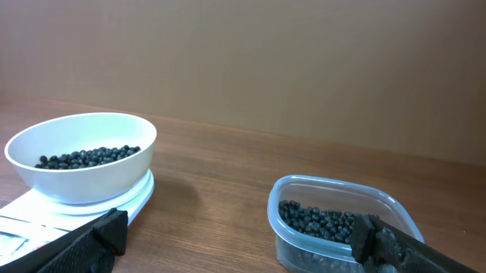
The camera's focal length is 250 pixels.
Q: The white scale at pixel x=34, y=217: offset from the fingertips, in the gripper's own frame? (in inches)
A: 9.7 in left, 5.4 in down, 5.9 in forward.
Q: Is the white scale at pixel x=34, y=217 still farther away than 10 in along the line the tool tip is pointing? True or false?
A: False.
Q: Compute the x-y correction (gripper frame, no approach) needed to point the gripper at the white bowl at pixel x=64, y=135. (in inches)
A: 10.3 in left, 3.1 in down.
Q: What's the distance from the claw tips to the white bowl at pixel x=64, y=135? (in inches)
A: 14.7 in.
